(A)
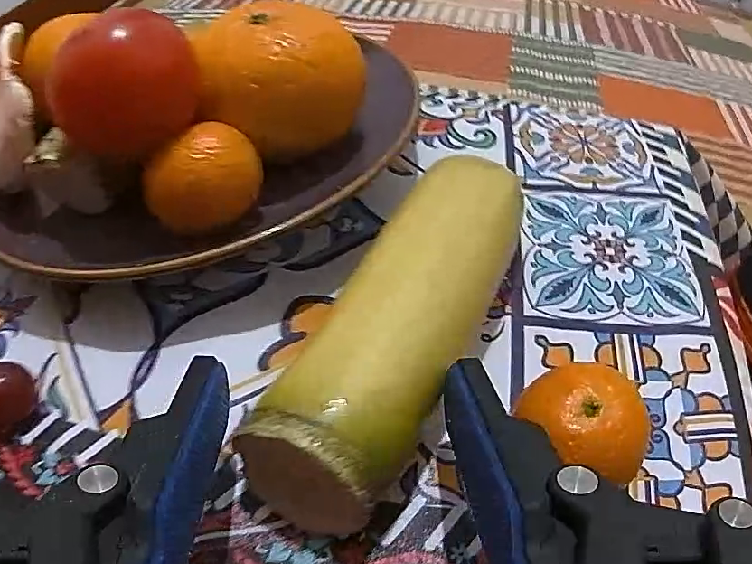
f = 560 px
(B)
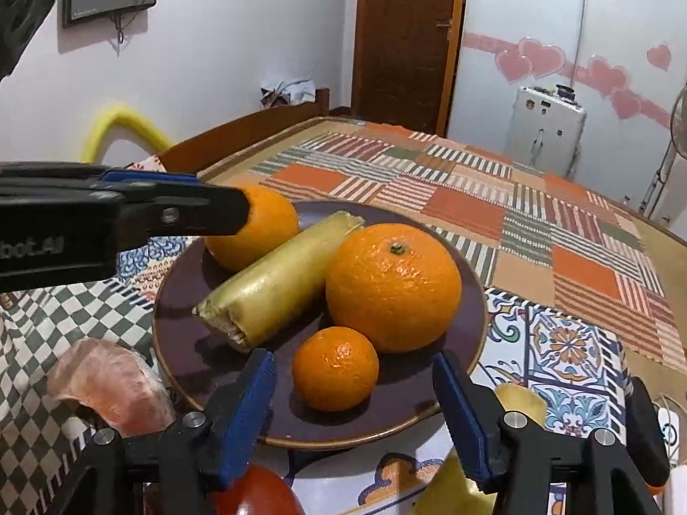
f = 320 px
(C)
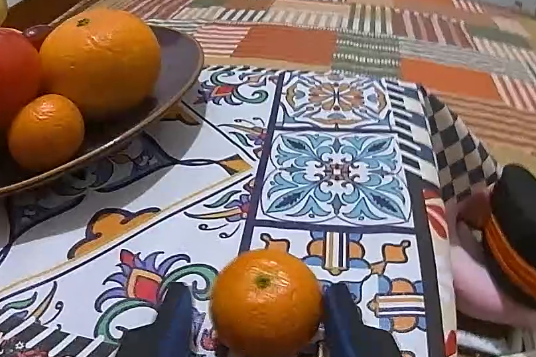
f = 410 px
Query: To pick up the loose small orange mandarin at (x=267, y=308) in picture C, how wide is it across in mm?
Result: About 33 mm
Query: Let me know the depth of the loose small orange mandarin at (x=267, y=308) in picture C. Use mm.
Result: About 108 mm
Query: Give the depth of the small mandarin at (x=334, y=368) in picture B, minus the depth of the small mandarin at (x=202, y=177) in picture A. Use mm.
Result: -37 mm
